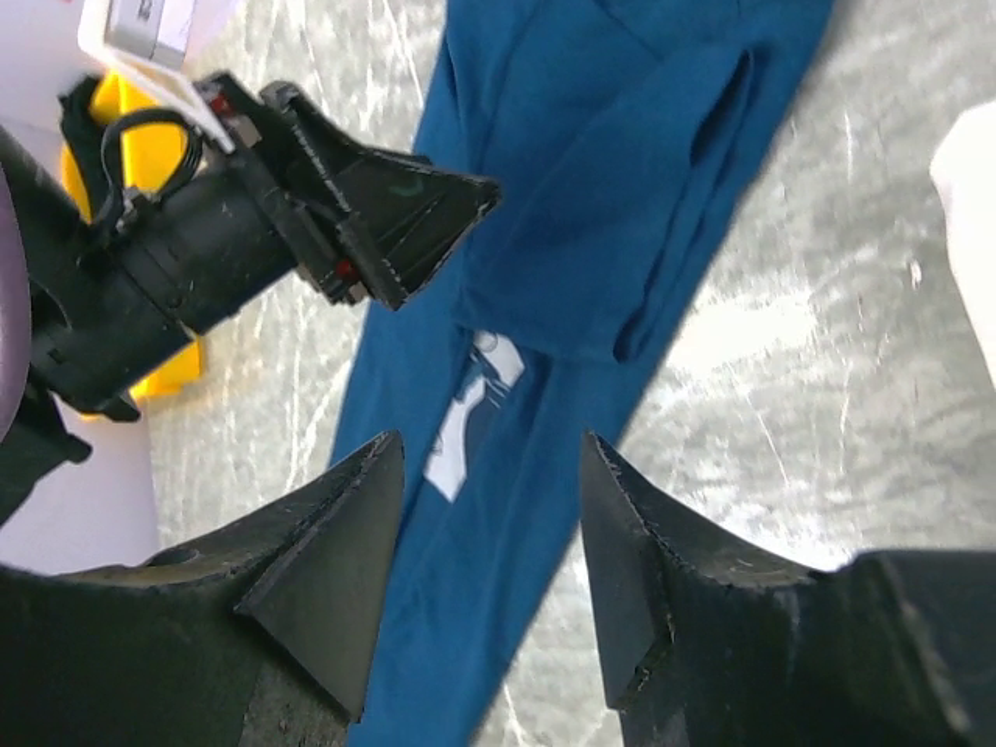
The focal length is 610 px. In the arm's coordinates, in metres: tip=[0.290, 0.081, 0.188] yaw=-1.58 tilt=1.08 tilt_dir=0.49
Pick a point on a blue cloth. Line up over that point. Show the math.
Blue cloth: at (624, 117)
Going straight down, the gripper lands at: (762, 414)
Error right in the image: about -0.064 m
Error up in the image: about 0.151 m
Image right, in the arm's axes = (cos(yaw), sin(yaw)) = (cos(-1.58), sin(-1.58)) = (-0.009, -1.000)
Image up, in the arm's axes = (-sin(yaw), cos(yaw)) = (1.000, -0.009)
Move = error right * image right + error up * image up = -0.064 * (-0.009, -1.000) + 0.151 * (1.000, -0.009) = (0.152, 0.063) m
Goal = tip + move = (0.290, 0.081) + (0.152, 0.063) = (0.442, 0.144) m
Length of the move = sqrt(0.152^2 + 0.063^2) = 0.165 m
Lined up already (within 0.02 m)? 0.165 >= 0.02, so no
